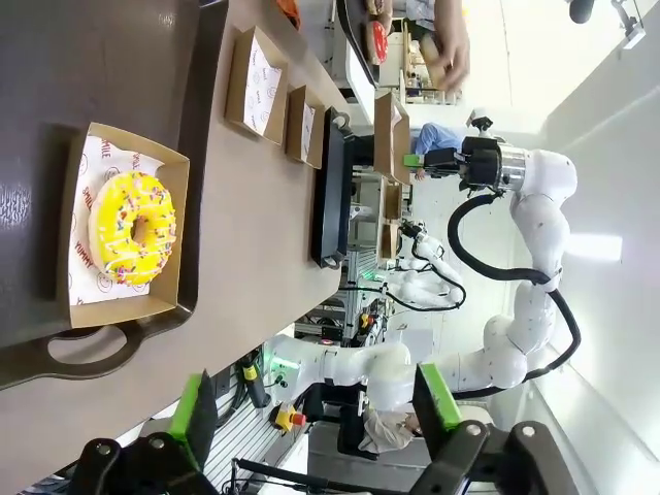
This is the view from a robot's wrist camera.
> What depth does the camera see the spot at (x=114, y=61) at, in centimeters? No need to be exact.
26 centimeters, roughly.
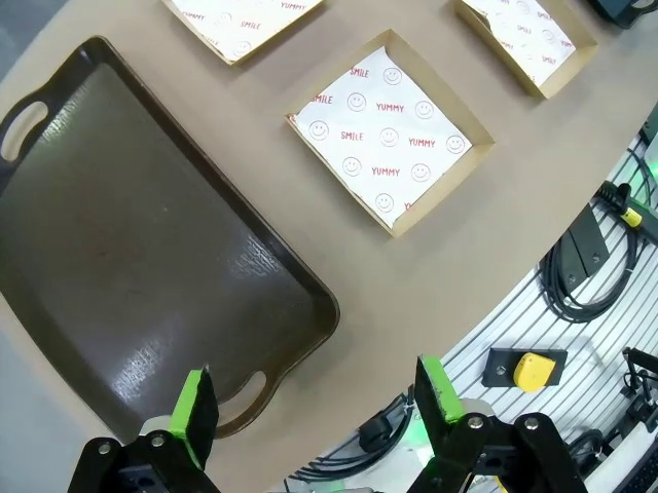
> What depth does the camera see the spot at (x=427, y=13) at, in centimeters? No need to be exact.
32 centimeters, roughly.
